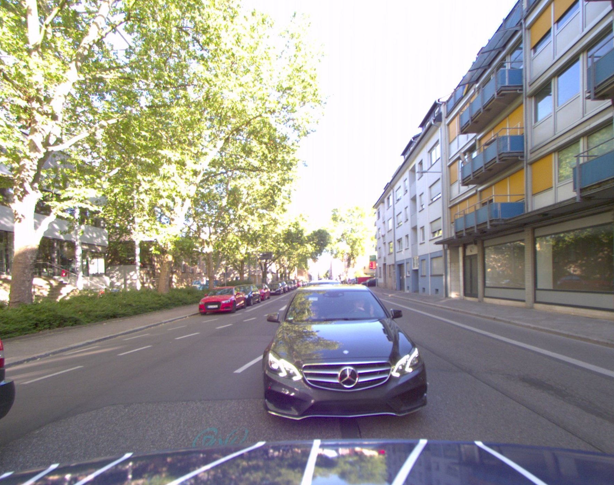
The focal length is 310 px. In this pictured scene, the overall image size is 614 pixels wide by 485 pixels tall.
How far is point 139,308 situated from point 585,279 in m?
23.0

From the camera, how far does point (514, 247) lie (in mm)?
15904

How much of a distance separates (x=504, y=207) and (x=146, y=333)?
49.0 feet

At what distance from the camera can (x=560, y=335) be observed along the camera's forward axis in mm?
8044

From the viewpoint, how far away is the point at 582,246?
16.3 metres

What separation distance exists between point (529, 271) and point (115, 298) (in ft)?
62.1

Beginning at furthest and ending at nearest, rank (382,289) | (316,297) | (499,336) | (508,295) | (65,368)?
(382,289) → (508,295) → (499,336) → (65,368) → (316,297)

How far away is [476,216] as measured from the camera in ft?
47.4

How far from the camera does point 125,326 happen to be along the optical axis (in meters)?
12.5

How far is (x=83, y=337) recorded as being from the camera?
10165mm

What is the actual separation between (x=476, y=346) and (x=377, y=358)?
222 inches

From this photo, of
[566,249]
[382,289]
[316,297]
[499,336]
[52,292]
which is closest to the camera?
[316,297]

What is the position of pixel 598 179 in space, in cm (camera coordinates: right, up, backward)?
(759, 161, -818)

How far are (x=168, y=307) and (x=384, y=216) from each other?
107 feet

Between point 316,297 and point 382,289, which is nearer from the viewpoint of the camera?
point 316,297

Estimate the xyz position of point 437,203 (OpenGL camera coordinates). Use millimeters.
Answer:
(9583, 2768, -23197)

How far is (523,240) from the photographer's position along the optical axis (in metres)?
13.4

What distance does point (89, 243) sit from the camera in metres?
30.2

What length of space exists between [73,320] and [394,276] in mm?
33076

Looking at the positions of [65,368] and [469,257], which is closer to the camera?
[65,368]

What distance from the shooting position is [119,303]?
14811 mm

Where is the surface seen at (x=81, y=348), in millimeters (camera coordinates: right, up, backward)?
(-6308, -2991, -8726)

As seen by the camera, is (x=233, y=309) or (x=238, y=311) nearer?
(x=233, y=309)
